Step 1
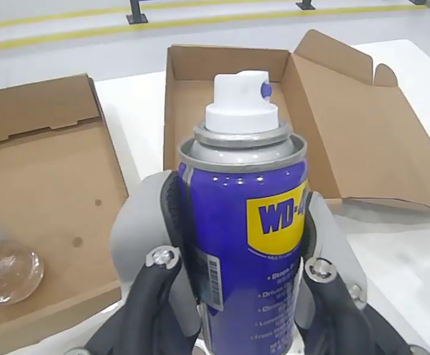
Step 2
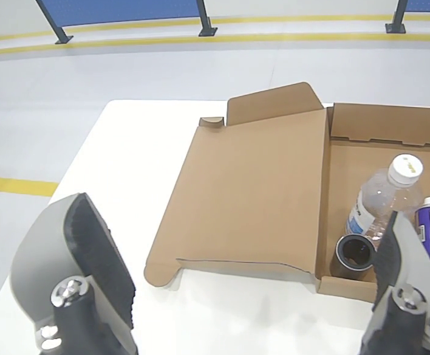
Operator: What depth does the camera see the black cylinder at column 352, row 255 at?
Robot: 35.6 cm
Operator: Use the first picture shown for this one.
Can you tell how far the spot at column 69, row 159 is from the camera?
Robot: 43.4 cm
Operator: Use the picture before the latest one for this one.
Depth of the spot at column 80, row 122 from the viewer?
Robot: 47.5 cm
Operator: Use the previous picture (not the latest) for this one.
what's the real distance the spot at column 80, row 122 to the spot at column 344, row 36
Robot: 247.4 cm
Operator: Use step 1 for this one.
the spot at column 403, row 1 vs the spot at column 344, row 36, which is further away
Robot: The spot at column 403, row 1
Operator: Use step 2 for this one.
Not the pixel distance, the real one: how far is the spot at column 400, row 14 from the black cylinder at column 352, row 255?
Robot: 240.9 cm
